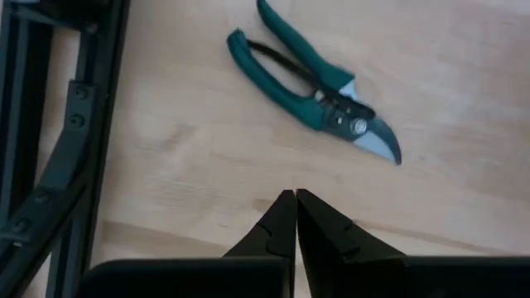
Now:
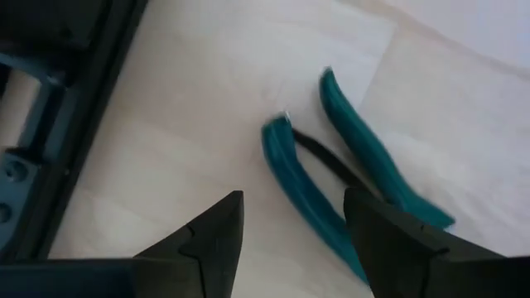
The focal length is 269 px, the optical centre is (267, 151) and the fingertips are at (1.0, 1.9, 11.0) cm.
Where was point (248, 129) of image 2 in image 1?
[217, 44]
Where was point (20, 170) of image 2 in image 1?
[83, 90]
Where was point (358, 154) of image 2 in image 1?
[291, 47]
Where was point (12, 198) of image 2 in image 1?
[83, 110]
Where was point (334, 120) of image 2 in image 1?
[271, 28]
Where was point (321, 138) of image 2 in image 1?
[266, 42]
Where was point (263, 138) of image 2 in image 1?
[229, 46]
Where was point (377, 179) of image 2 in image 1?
[306, 61]
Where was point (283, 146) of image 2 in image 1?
[242, 48]
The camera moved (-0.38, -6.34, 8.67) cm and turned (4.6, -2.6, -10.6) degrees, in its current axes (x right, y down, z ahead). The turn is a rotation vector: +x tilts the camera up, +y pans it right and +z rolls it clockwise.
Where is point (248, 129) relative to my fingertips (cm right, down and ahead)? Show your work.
Same point in image 1: (217, 44)
Lens distortion: small
Without the rotation = (217, 44) rotated by (-4.6, 2.6, 10.6) degrees = (249, 63)
Shift in y = 63 - 129 = -66 px
Pixels from centre = 63 - 151 = -88 px
Depth = (focal length * move down - pixels from centre * move ahead) / shift = (269 * (-6.34) - (-88) * 8.67) / (-66) = (-1705.46 - (-762.96)) / (-66) = -942.5 / (-66) = 14.3 cm
Right of the camera = (x - centre x) * depth / focal length = (248 - 267) * 14.3 / 269 = -1.0 cm
Down from the camera = (y - centre y) * depth / focal length = (129 - 151) * 14.3 / 269 = -1.2 cm
Offset = (right, down, depth) - fingertips = (-1.0, -1.2, 14.3) - (1.0, 1.9, 11.0) = (-2.0, -3.1, 3.3) cm
If I closed now, would that point be between the fingertips? no
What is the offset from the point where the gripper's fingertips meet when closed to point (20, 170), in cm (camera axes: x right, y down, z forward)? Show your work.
Same point in image 1: (83, 90)
Lens distortion: small
Without the rotation = (83, 90) rotated by (-4.6, 2.6, 10.6) degrees = (115, 84)
Shift in x = 115 - 20 = 95 px
Pixels from centre = 115 - 267 = -152 px
Depth = (focal length * move right - pixels from centre * move ahead) / shift = (269 * (-0.38) - (-152) * 8.67) / 95 = (-102.22 - (-1317.84)) / 95 = 1215.62 / 95 = 12.8 cm
Right of the camera = (x - centre x) * depth / focal length = (20 - 267) * 12.8 / 269 = -11.8 cm
Down from the camera = (y - centre y) * depth / focal length = (170 - 151) * 12.8 / 269 = 0.9 cm
Offset = (right, down, depth) - fingertips = (-11.8, 0.9, 12.8) - (1.0, 1.9, 11.0) = (-12.8, -1.0, 1.8) cm
If I closed now, would that point be between the fingertips? no
